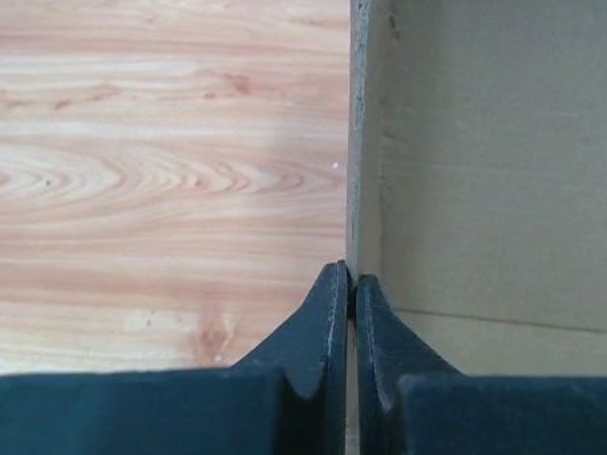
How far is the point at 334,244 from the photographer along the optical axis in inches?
9.90

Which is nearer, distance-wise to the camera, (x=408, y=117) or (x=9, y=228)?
(x=408, y=117)

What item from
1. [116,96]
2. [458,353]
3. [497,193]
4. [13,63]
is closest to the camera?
[497,193]

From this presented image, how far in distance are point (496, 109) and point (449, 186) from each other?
2.8 cm

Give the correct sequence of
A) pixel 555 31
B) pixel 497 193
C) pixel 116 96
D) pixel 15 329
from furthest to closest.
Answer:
pixel 116 96 → pixel 15 329 → pixel 497 193 → pixel 555 31

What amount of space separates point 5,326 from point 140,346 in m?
0.07

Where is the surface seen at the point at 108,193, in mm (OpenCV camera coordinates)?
(-105, -19, 292)

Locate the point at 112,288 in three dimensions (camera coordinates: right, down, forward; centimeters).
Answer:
(-8.9, 2.9, 25.3)

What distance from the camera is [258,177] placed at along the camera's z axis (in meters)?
0.28

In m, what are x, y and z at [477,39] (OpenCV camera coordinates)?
(0.048, -0.052, 0.138)

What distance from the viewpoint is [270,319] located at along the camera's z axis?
0.759 feet

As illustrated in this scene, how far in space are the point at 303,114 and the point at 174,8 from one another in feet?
0.55

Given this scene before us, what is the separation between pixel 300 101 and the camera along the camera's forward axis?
0.32 metres

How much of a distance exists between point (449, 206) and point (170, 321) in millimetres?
138

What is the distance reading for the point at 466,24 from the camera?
13.7 cm

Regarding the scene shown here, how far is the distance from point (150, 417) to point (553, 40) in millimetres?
143

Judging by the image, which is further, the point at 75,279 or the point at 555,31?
the point at 75,279

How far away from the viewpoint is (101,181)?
11.71 inches

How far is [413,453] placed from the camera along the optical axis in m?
0.03

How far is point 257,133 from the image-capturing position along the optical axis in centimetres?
30.6

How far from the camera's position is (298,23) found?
0.37 metres

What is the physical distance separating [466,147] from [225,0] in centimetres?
31.0

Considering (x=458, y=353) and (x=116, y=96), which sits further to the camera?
(x=116, y=96)
